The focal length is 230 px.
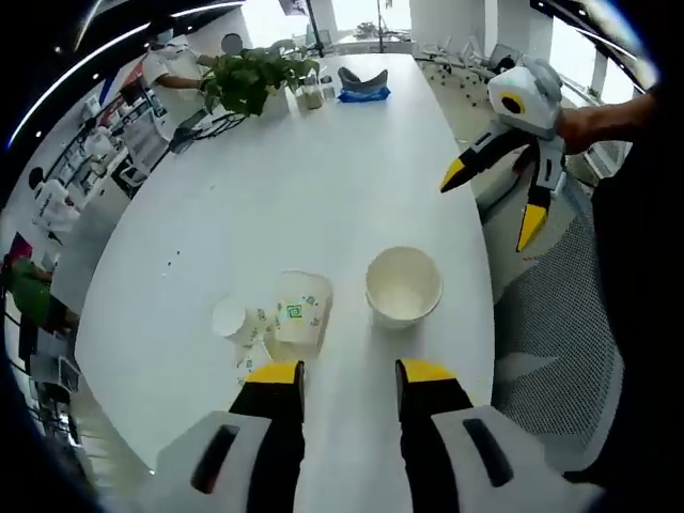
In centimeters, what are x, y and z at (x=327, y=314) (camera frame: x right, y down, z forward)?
(-2.8, 8.1, 30.0)

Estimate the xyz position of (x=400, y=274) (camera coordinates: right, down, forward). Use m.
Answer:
(0.054, 0.019, 0.231)

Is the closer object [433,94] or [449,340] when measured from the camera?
[449,340]

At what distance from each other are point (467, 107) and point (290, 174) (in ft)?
9.37

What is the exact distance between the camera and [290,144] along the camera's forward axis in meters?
0.54

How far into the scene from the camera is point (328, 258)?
0.35 metres

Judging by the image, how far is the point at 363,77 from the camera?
0.82m

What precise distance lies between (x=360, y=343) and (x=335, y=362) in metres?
0.04

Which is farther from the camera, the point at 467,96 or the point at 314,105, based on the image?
the point at 467,96

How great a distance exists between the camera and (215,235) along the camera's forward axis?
405mm

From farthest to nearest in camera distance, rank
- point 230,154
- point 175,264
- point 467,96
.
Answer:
point 467,96 > point 230,154 > point 175,264

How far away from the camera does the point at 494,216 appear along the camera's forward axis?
34.6 cm

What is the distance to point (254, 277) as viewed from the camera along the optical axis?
34.4cm

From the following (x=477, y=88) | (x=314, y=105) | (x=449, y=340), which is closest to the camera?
(x=449, y=340)

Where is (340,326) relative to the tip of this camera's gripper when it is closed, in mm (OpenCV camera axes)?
(-8, 44, 166)

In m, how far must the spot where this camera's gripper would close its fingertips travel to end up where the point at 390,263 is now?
0.12

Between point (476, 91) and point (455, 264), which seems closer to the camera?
point (455, 264)

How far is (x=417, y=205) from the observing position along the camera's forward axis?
378mm

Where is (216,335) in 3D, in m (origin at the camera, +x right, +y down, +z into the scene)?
(-0.209, 0.126, 0.300)

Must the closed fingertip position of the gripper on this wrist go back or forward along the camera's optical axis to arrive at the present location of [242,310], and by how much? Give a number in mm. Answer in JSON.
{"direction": "forward", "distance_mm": 103}

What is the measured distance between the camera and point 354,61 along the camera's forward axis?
42.33 inches

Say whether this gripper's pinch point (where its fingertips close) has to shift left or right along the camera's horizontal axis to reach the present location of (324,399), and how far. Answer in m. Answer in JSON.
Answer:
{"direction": "left", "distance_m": 0.027}

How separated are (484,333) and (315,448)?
0.890ft

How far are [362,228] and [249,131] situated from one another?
586mm

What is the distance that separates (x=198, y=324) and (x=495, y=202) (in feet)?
1.84

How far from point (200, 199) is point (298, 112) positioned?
0.44 meters

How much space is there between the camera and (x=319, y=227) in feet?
1.24
